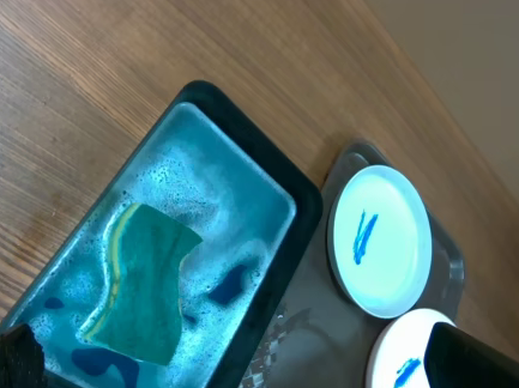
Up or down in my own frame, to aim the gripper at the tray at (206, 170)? It's down.
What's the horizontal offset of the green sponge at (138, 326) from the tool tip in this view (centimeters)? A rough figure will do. 8 centimeters left, more or less.
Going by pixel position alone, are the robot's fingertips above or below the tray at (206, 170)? The robot's fingertips appear below the tray at (206, 170) in the image.
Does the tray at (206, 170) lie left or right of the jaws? Left, no doubt.
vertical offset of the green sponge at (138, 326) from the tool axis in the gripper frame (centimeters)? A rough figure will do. Shift 16 centimeters down.
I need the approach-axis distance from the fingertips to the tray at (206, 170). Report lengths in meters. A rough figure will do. It's 0.28 meters.
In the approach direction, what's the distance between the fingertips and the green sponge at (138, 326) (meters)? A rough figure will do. About 0.17 meters, forward only.
